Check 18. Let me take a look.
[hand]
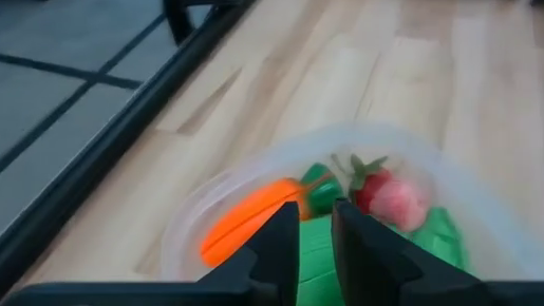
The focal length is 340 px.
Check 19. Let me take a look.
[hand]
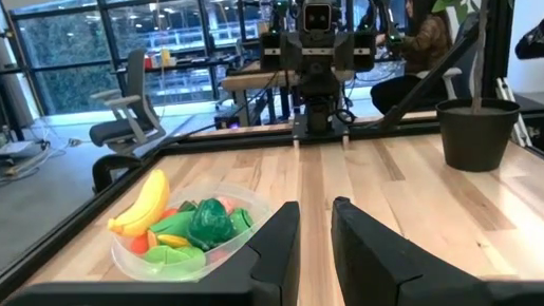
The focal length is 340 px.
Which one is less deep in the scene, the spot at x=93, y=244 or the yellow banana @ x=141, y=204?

yellow banana @ x=141, y=204

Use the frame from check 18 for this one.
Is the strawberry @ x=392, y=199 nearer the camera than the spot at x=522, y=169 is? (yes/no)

yes

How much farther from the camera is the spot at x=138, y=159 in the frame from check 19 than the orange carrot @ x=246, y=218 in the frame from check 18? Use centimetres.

50.0

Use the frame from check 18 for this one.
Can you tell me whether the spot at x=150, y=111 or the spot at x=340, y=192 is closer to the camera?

spot at x=340, y=192

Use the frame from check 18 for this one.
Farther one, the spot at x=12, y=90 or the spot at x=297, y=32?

spot at x=12, y=90

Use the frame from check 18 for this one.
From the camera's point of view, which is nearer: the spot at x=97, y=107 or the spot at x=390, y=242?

spot at x=390, y=242

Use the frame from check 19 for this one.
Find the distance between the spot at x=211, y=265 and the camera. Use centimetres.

33.4

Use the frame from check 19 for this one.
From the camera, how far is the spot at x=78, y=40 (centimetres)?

451.4

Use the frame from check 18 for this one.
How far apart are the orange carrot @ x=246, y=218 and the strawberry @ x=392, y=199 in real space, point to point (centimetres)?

8.1

